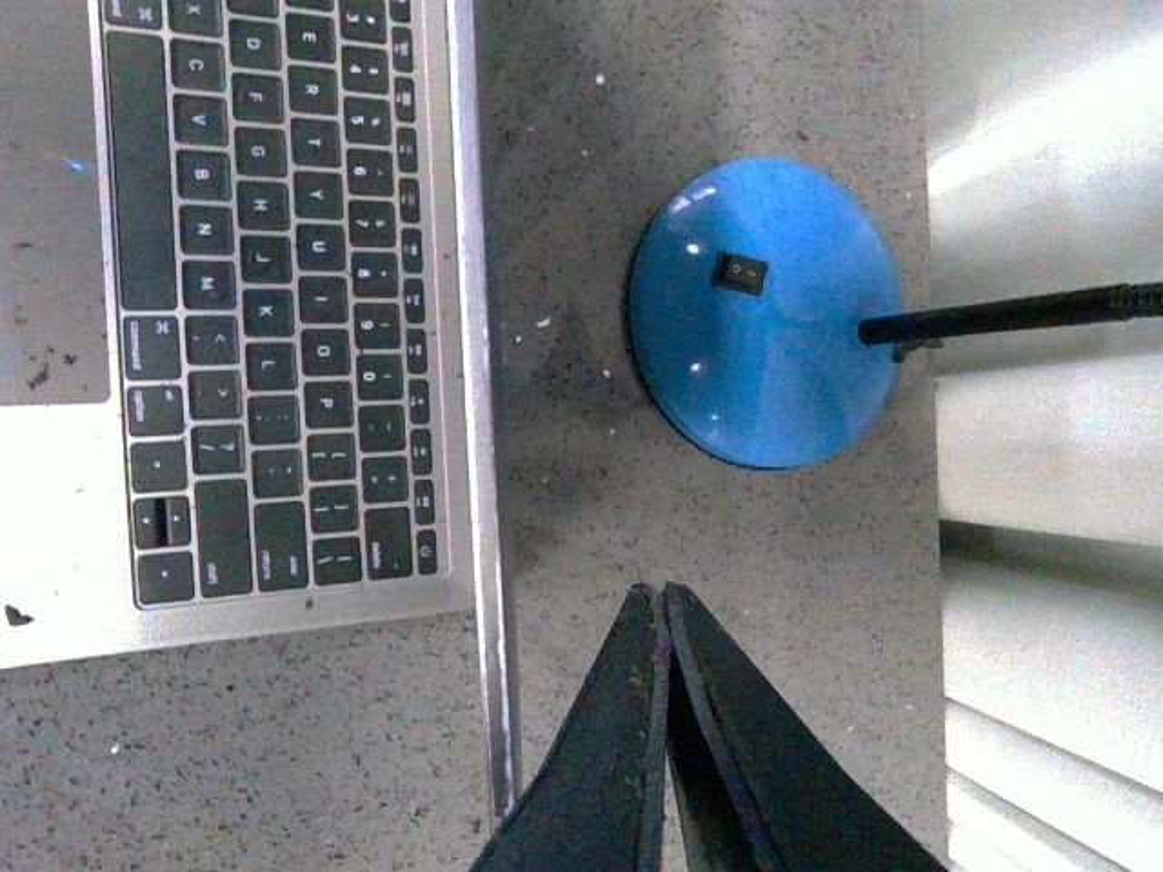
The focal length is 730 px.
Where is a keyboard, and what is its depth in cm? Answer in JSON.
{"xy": [275, 273], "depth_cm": 25.6}
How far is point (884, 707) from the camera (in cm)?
35.7
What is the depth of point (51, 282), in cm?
23.3
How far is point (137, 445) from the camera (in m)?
0.241
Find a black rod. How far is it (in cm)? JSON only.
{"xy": [1018, 318], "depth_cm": 24.5}
